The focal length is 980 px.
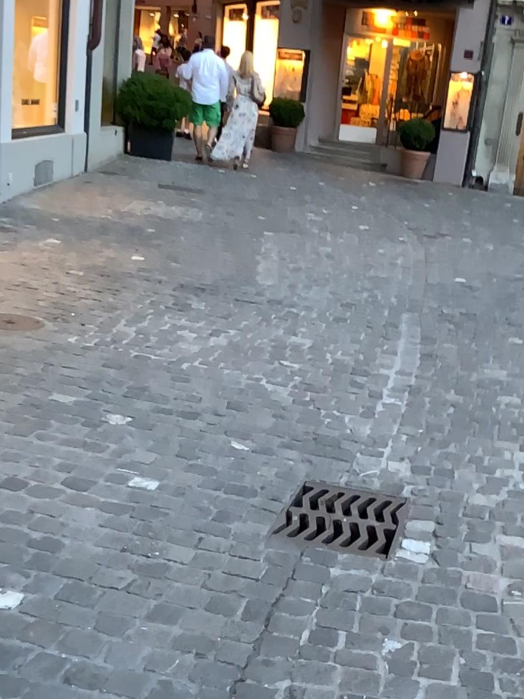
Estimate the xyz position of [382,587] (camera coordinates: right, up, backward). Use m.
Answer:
(0.33, -0.66, -2.67)

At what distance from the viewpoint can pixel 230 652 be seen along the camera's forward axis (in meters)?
2.30

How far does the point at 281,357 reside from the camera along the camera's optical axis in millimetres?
4817

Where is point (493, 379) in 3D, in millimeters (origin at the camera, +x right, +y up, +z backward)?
(1135, -148, -4755)

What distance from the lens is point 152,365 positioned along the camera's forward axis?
4.46m

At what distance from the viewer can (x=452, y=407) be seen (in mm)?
4331

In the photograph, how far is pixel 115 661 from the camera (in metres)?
2.20

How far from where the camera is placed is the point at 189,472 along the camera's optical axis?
131 inches

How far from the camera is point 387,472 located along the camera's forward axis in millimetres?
3540

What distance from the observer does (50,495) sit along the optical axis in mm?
3004

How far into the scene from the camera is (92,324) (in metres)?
5.01

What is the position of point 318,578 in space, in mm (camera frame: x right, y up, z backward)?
(156, -633, -2696)
